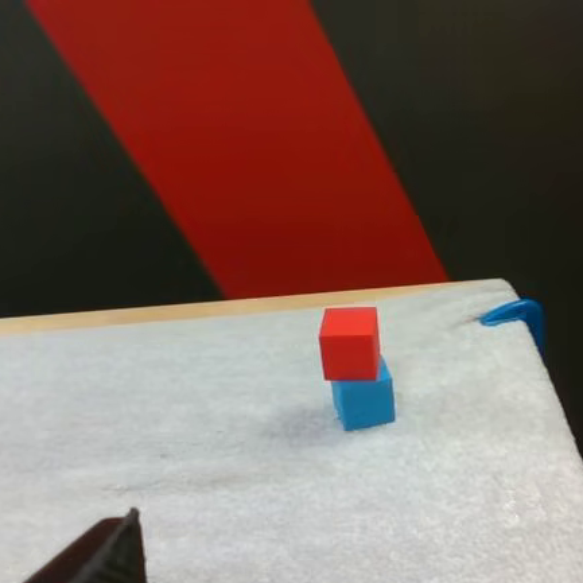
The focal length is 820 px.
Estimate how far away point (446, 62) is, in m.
0.964
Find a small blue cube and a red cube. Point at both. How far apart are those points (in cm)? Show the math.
Small blue cube: pixel (364, 403), depth ≈ 60.2 cm
Red cube: pixel (349, 329), depth ≈ 58.0 cm
Offset in the image plane ≈ 5.5 cm
Depth offset = 60.2 - 58.0 = 2.2 cm
Distance = √(offset in the image plane² + depth offset²) = √(5.5² + 2.2²) = 5.9 cm
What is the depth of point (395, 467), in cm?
56.8
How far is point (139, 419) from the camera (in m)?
0.638
